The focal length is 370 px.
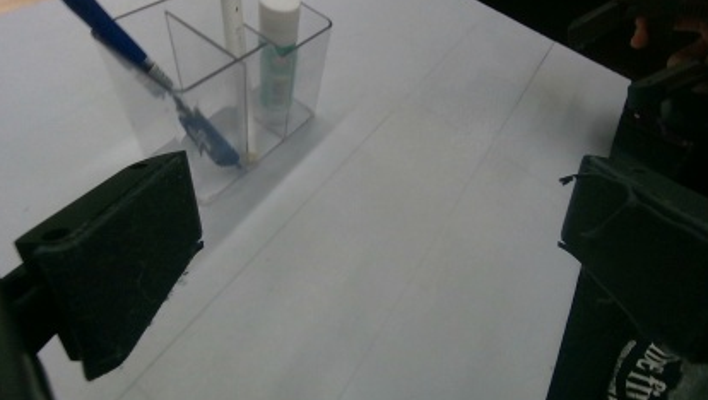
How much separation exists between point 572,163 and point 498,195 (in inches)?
4.10

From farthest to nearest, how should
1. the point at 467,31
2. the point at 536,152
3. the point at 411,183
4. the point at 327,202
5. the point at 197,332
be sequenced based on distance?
the point at 467,31 → the point at 536,152 → the point at 411,183 → the point at 327,202 → the point at 197,332

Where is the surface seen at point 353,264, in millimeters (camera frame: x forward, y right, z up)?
(250, -1, -43)

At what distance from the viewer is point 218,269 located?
230mm

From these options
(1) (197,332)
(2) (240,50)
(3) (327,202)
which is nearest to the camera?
(1) (197,332)

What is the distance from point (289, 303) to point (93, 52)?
27.0 cm

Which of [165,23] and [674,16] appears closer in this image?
[165,23]

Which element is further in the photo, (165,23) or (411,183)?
(411,183)

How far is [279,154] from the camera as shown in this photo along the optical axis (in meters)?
0.29

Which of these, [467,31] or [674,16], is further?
[467,31]

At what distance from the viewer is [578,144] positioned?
14.74 inches

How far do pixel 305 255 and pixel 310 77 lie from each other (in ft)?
0.41

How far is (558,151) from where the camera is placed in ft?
1.18

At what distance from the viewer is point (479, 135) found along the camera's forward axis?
1.143ft

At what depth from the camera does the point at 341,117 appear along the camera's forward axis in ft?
1.06

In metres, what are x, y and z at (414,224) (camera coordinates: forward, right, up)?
(0.278, 0.045, -0.019)

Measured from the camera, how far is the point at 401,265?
0.26m

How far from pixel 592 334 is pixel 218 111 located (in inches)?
11.41

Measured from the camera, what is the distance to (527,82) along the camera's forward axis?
0.41 m

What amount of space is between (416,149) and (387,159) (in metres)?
0.03

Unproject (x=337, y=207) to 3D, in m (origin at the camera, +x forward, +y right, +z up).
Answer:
(0.272, -0.012, -0.006)

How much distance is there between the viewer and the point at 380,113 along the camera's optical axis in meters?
0.34

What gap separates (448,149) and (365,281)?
151mm
